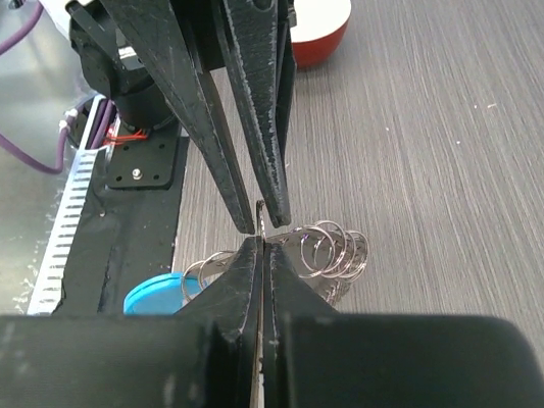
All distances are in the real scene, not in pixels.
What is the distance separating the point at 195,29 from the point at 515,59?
0.469 m

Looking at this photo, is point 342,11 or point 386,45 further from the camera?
point 386,45

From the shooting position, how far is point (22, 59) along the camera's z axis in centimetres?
53.7

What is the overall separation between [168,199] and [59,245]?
11.3 centimetres

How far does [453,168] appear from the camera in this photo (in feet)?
1.290

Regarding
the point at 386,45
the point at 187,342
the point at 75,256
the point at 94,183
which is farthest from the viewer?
the point at 386,45

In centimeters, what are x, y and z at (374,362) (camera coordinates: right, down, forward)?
(0.8, 1.3, 3.2)

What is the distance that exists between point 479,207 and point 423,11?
0.961 feet

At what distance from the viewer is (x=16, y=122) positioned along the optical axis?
476mm

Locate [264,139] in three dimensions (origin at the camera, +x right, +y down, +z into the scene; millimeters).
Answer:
(-2, -22, 136)

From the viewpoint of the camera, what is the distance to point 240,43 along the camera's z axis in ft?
0.401

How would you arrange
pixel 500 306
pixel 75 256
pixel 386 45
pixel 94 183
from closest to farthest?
1. pixel 500 306
2. pixel 75 256
3. pixel 94 183
4. pixel 386 45

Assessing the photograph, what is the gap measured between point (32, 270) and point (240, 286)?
35.5 centimetres

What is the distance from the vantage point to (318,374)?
0.103ft

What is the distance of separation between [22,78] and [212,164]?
1.674 ft

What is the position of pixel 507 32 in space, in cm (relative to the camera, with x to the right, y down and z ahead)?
(28.8, -21.0, 48.5)

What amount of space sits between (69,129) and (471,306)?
1.488 ft

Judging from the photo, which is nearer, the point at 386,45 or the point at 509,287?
the point at 509,287

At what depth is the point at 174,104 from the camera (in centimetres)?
13.0

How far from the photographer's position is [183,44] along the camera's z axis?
0.396 ft

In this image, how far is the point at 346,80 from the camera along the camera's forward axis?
0.465m

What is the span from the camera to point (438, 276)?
1.115 feet

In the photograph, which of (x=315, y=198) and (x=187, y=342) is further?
(x=315, y=198)
